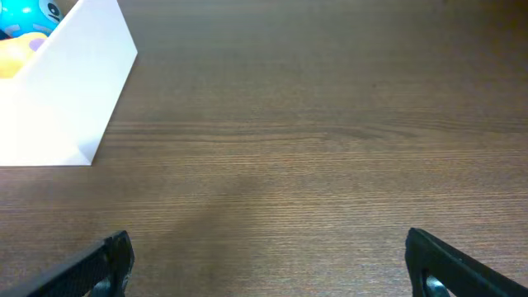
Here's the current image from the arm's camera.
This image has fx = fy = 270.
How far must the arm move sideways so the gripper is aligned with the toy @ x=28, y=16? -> Roughly 10 in to the left.
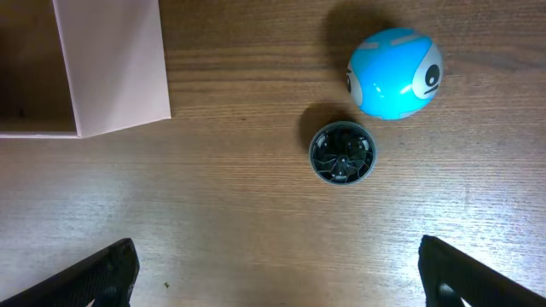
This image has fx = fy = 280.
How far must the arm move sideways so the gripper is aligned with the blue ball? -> Roughly 3 in to the right.
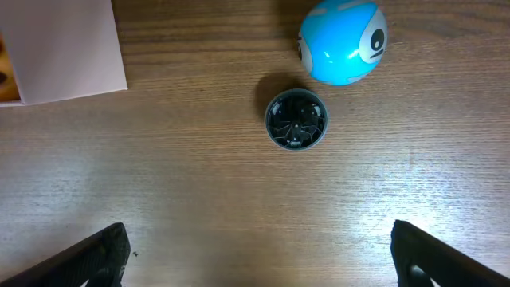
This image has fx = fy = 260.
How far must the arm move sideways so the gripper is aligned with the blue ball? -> Roughly 2 in to the right.
